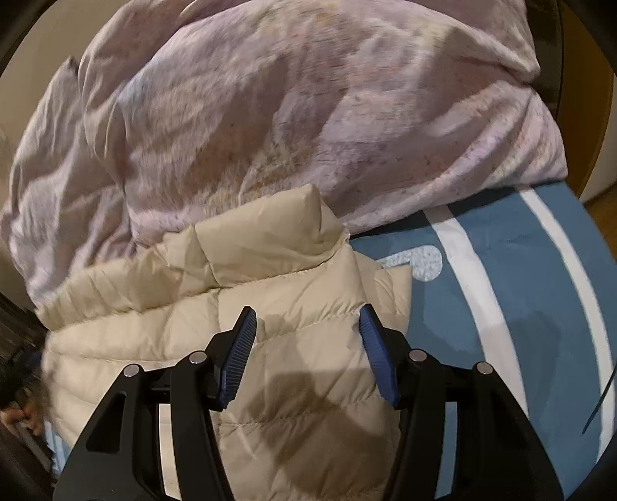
Straight-line distance, the spot at (264, 358) to the spot at (236, 196) (millimetres)?
Roughly 134 mm
The spot at (230, 94) closer than 70 mm to the lens? Yes or no?
No
I need the depth offset of the spot at (126, 216) relative to the spot at (264, 358), please. [millimetres]
Roughly 139 mm
Is it the spot at (429, 151) or the spot at (236, 196) that's closer to the camera?
The spot at (429, 151)
Guess how far the spot at (484, 283) is from the lens. [millimetres]
Roughly 156 mm
